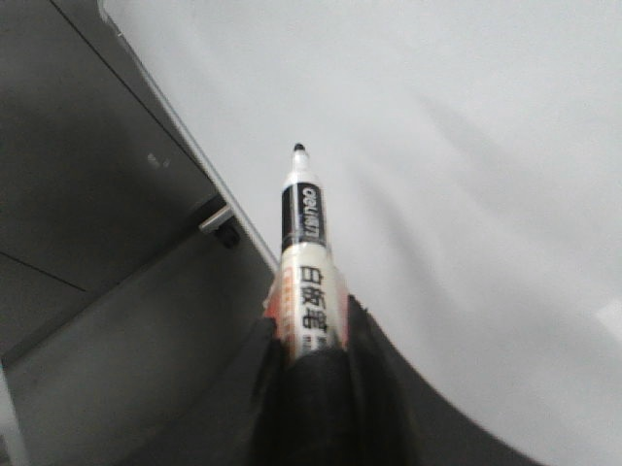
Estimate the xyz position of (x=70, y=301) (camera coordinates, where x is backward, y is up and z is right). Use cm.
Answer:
(-119.8, -19.8, -59.0)

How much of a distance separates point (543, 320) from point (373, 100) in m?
0.15

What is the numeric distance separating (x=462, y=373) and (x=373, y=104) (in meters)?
0.16

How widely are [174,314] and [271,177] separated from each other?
2.929 feet

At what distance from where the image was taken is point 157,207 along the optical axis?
113.9cm

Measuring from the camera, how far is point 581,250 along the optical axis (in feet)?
0.65

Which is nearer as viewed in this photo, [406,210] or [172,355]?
[406,210]

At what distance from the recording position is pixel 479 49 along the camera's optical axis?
21.4 cm

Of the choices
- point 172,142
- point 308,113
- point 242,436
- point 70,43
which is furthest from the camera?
point 172,142

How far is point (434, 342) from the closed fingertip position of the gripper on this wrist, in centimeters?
19.0

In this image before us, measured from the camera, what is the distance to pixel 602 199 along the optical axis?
18.7 cm

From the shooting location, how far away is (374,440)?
0.07 m

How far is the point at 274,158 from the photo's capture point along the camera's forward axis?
15.61 inches

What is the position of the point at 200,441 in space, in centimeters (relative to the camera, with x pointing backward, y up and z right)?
(-6.7, -3.0, -1.5)

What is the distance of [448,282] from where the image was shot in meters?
0.27

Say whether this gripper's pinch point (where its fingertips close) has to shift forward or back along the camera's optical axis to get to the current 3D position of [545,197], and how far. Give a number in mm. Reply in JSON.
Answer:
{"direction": "forward", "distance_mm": 89}

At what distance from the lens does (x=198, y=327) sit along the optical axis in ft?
3.83

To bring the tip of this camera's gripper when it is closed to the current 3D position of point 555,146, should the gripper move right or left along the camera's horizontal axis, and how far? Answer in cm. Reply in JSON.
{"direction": "right", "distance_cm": 9.8}

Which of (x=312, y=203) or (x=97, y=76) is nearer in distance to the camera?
(x=312, y=203)

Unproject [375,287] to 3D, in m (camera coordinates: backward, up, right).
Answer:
(-0.323, -0.045, 0.046)

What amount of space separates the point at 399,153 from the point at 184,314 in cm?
102.8

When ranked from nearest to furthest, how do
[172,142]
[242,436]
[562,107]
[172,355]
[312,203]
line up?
[242,436] → [312,203] → [562,107] → [172,142] → [172,355]

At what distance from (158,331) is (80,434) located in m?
0.28

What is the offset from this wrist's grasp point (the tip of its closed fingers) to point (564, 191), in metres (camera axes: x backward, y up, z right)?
(-0.082, 0.044, 0.102)

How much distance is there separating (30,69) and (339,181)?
2.178 feet

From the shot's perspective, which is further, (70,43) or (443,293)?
(70,43)

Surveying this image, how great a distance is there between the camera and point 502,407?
0.838 ft
